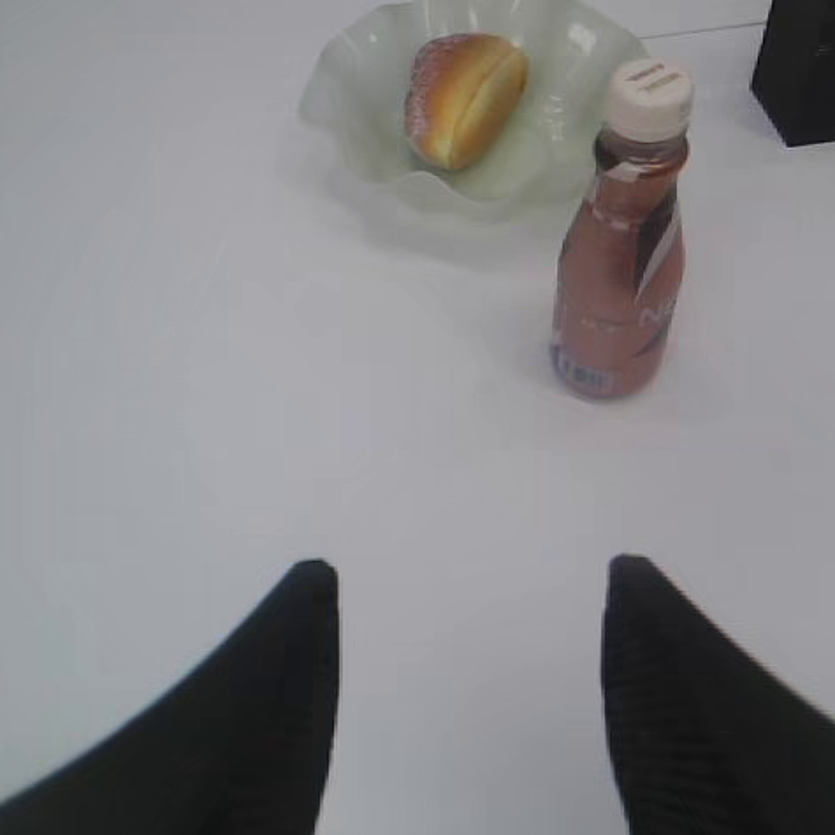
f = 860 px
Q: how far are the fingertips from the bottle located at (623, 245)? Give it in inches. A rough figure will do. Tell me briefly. That's about 10 inches.
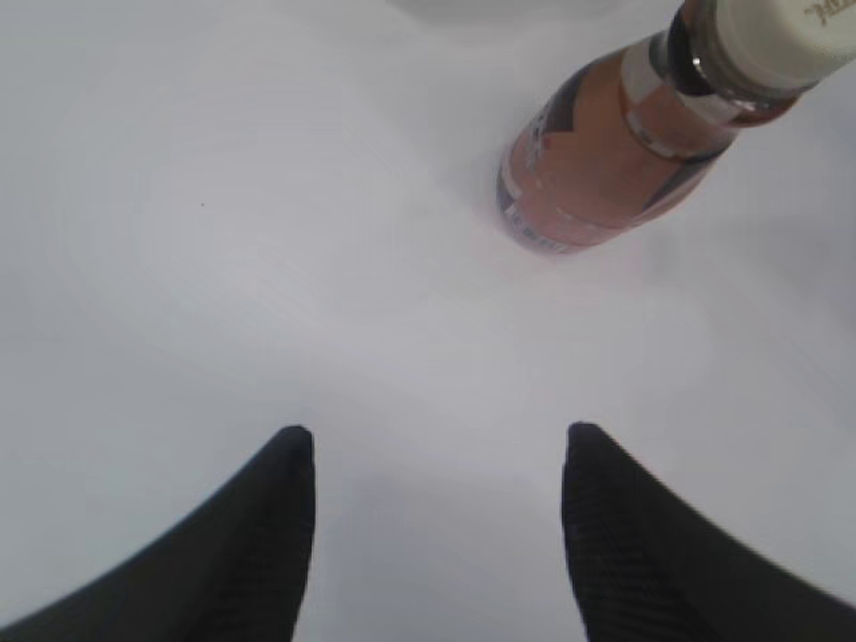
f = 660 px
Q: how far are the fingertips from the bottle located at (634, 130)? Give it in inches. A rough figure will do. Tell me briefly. That's about 5 inches.
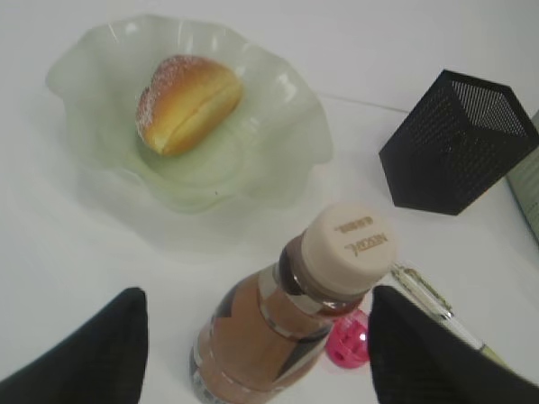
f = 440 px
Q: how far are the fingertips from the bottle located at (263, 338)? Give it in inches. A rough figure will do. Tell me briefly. That's about 3 inches.
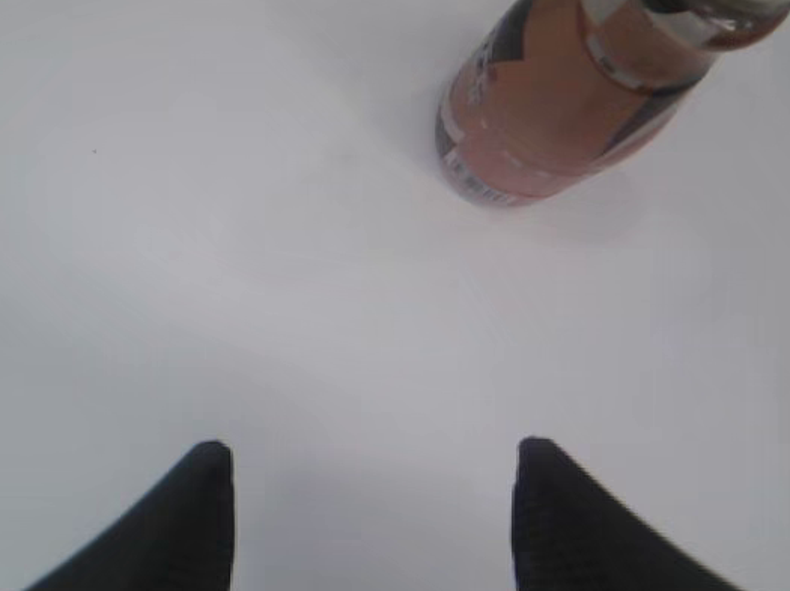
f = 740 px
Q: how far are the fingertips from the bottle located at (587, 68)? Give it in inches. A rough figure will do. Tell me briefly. That's about 5 inches.
